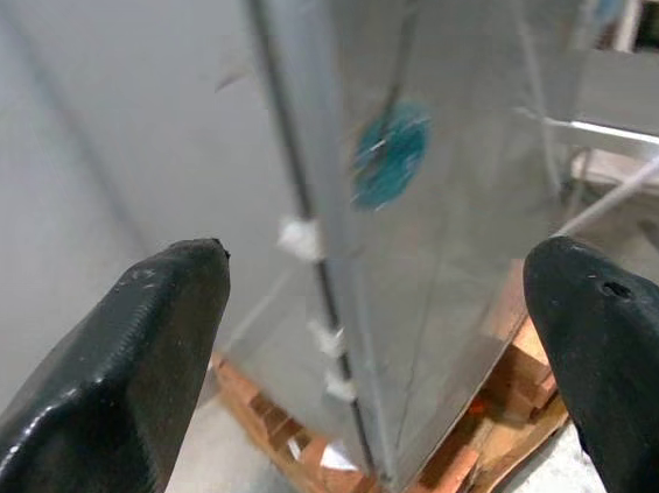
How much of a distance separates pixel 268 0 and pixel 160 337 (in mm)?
208

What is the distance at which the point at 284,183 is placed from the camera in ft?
1.030

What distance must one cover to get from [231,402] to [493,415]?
0.493m

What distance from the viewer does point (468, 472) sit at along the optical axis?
0.759 metres

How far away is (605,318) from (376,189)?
23.7 centimetres

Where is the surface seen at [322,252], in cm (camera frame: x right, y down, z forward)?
(-0.5, 0.4, 33.3)

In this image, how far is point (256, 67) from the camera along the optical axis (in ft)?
0.857

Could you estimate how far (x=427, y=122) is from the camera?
0.314 metres

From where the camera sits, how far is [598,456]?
7.4 centimetres

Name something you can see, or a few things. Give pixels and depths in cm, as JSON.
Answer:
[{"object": "blue round sticker", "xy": [388, 153], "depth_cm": 29.8}]

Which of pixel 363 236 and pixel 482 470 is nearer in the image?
pixel 363 236

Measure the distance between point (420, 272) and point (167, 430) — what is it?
34.5 centimetres

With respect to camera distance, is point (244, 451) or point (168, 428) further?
point (244, 451)

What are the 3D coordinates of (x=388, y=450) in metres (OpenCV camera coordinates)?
(0.067, 0.229, 0.528)

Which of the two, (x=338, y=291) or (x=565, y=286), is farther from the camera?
(x=338, y=291)

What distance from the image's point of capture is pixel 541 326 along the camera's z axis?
94 mm

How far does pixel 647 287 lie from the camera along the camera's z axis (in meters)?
0.071

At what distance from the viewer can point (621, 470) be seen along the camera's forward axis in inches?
2.68
